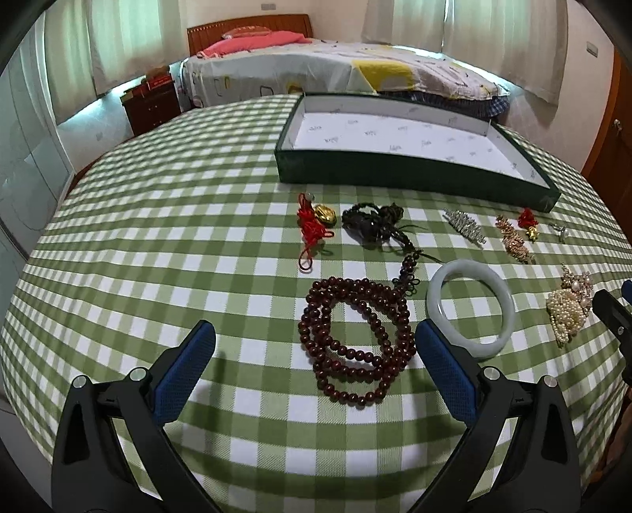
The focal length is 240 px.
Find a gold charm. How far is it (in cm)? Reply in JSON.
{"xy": [326, 214], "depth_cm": 18.0}
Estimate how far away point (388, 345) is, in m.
0.119
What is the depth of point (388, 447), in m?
0.087
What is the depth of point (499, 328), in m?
0.122
